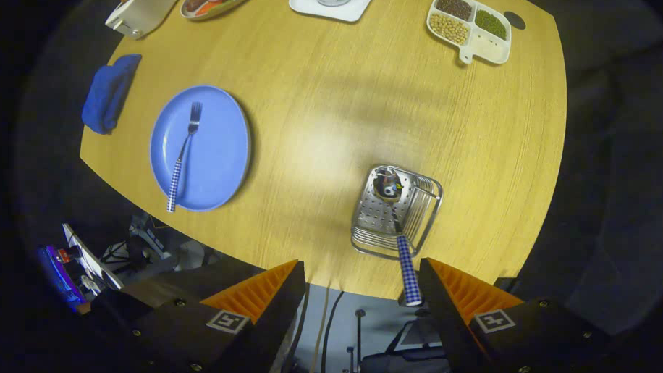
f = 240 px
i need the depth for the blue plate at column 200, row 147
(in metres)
0.334 metres.
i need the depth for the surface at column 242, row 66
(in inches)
12.6 inches.
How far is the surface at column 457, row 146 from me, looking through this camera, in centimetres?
30.3 centimetres.
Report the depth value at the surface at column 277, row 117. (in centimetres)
32.3 centimetres.
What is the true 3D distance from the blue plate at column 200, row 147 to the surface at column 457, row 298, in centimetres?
38.5 centimetres.
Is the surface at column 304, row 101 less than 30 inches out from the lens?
Yes.
